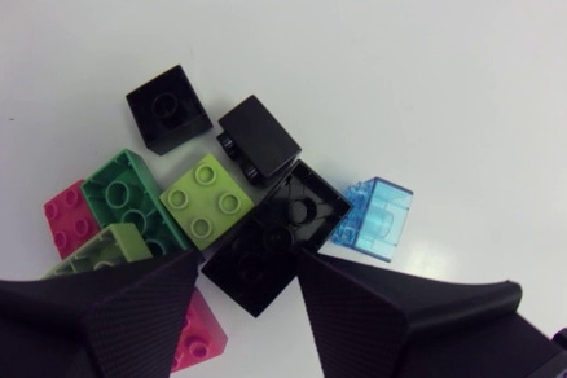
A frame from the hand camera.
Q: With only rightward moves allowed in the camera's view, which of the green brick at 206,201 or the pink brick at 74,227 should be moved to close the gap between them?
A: the pink brick
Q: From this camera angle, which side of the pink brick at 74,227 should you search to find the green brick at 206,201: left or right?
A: right
